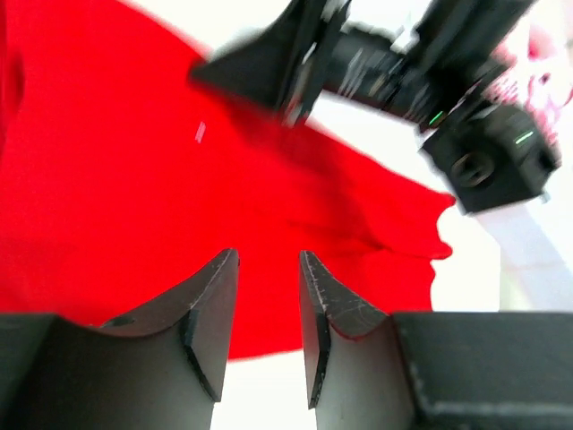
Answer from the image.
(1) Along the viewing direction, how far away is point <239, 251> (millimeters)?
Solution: 327 mm.
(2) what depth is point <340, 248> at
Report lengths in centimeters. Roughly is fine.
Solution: 41 cm.
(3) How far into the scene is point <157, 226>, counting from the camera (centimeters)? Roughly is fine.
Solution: 28 cm.
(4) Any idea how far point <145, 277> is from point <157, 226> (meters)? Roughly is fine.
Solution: 0.04 m.
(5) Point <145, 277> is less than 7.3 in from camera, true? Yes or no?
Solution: No.
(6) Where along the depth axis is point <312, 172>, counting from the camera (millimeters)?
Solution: 382 mm.
